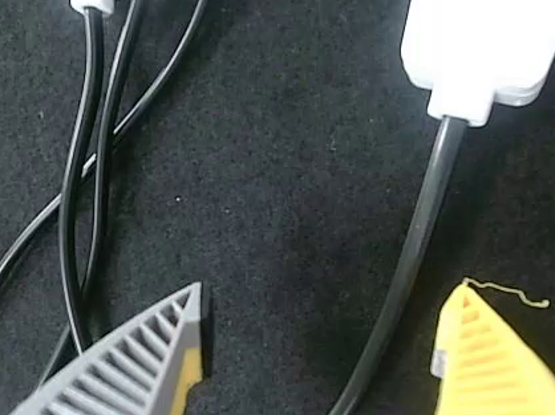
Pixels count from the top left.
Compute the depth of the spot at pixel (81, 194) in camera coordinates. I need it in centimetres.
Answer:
16.5 centimetres
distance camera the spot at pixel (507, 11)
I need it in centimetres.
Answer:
12.4 centimetres
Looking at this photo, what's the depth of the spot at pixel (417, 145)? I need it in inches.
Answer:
5.6 inches
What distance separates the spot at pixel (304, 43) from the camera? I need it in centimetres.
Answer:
15.4 centimetres
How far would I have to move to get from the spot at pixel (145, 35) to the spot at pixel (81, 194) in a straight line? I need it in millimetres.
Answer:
48 millimetres
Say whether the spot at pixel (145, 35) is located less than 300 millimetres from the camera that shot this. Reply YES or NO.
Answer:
YES
